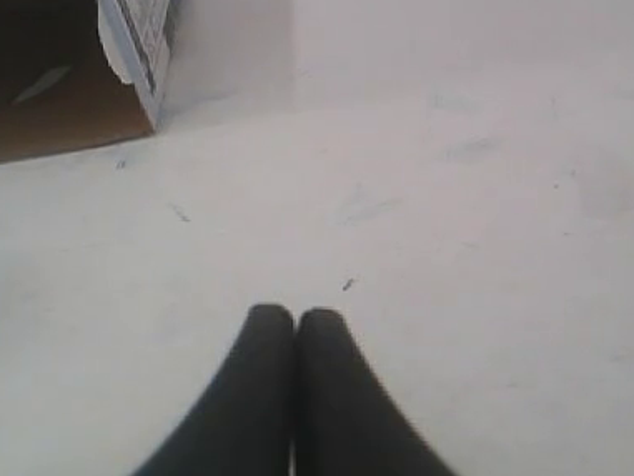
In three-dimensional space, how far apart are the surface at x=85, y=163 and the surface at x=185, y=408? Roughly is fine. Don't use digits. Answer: One hundred ninety-eight millimetres
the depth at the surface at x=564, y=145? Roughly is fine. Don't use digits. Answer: Four hundred six millimetres
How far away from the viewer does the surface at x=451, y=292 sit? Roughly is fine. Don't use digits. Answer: Three hundred forty-seven millimetres
